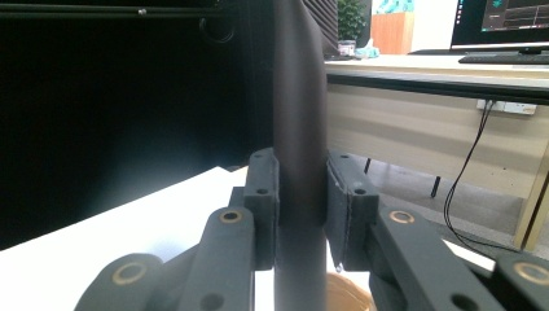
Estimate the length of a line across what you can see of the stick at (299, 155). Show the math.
Real span ~ 1.7 cm
Edge pixels: (276, 155), (326, 155)
Span in pixels = 326 - 276 = 50 px
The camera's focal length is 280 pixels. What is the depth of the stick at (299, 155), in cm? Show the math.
Distance = focal length * real span / span in pixels = 280 * 1.7 / 50 = 9.5 cm
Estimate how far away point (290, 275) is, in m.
0.09
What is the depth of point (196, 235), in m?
0.38
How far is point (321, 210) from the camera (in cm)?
9.3
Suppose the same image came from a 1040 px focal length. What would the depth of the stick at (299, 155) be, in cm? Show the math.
Distance = focal length * real span / span in pixels = 1040 * 1.7 / 50 = 35.4 cm
